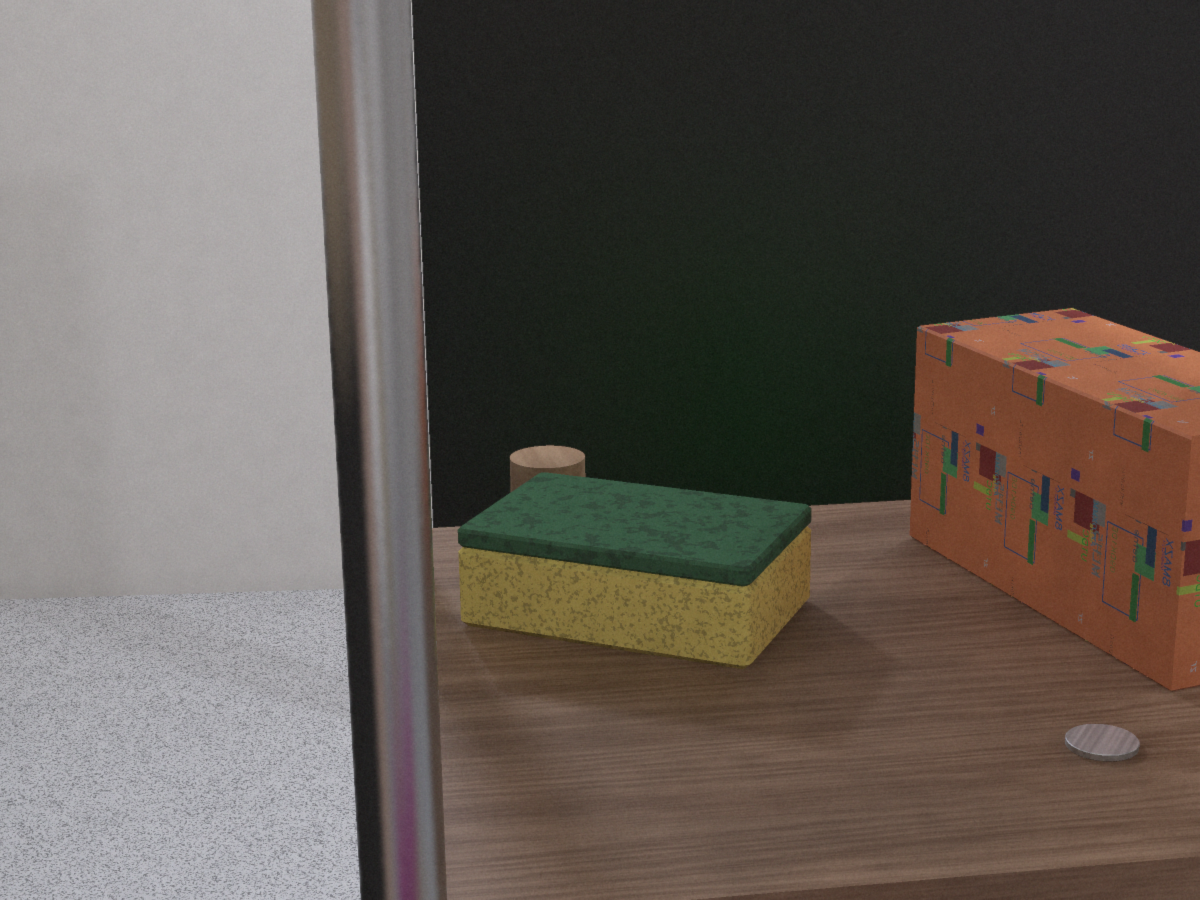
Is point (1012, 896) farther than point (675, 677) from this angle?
No

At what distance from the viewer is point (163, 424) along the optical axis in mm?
3671

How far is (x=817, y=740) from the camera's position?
523 mm

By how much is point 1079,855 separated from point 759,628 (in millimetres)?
135

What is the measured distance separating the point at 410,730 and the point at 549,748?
113 mm

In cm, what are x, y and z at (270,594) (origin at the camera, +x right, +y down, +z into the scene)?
(-63.7, 27.9, 376.4)

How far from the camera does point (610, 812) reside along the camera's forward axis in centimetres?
48.5

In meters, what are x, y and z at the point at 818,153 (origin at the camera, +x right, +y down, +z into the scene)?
(0.138, -0.187, 1.229)

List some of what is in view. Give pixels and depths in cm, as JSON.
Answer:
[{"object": "sponge", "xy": [637, 567], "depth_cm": 57.0}, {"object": "box", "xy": [1067, 476], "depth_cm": 58.2}]

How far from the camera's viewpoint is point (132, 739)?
3.16m

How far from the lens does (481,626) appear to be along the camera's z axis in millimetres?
599

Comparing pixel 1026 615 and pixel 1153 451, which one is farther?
pixel 1026 615

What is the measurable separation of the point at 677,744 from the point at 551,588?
8.1 centimetres

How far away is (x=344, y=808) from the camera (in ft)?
9.58

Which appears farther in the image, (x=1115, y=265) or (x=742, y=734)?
(x=1115, y=265)

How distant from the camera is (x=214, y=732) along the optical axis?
3.18 meters

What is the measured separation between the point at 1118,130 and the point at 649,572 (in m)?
0.77

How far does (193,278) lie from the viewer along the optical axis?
3.59 meters
